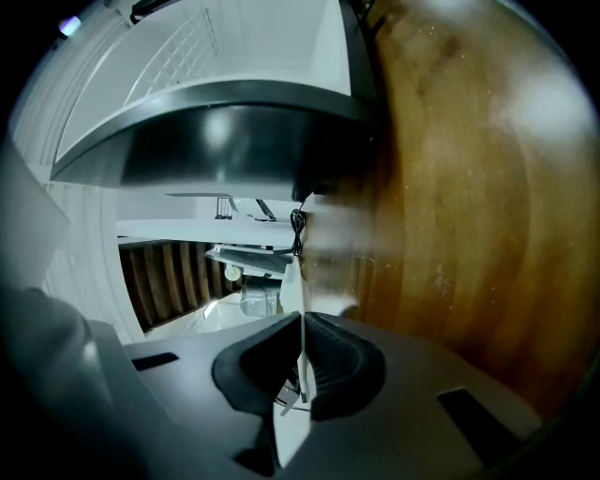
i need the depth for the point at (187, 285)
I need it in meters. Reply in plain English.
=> In camera coordinates, the point at (187, 285) has a depth of 2.80 meters.
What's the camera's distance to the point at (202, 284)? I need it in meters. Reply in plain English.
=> The distance from the camera to the point at (202, 284) comes out to 3.17 meters.
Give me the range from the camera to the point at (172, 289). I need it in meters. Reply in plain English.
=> Judging by eye, the point at (172, 289) is 2.46 meters from the camera.
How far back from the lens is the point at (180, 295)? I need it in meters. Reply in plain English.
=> Judging by eye, the point at (180, 295) is 2.60 meters from the camera.
